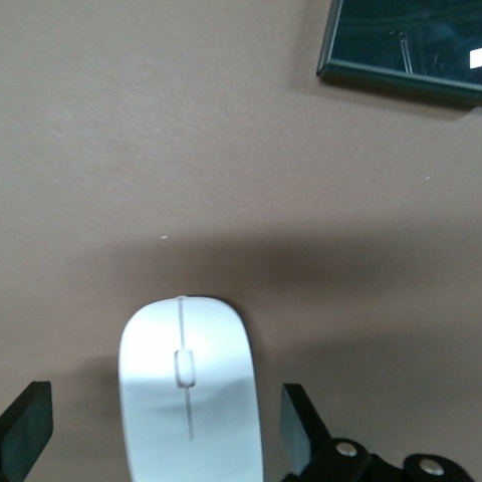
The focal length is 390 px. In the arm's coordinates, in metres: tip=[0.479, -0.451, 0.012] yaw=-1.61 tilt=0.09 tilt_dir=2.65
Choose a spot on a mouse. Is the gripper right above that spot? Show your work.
Mouse: at (189, 397)
Spot straight below the gripper: (167, 392)
Error right in the picture ≈ 0.010 m
Error up in the picture ≈ -0.002 m
Picture right, in the arm's axes = (cos(yaw), sin(yaw)) = (cos(-1.61), sin(-1.61)) = (-0.039, -0.999)
Picture up, in the arm's axes = (-sin(yaw), cos(yaw)) = (0.999, -0.039)
Move = error right × picture right + error up × picture up = 0.010 × (-0.039, -0.999) + (-0.002) × (0.999, -0.039) = (-0.002, -0.010) m
Target = tip + move = (0.479, -0.451) + (-0.002, -0.010) = (0.477, -0.461) m
Distance to move = √((-0.002)² + (-0.010)²) = 0.010 m
Lined up (within 0.02 m)? 0.010 < 0.02, so yes
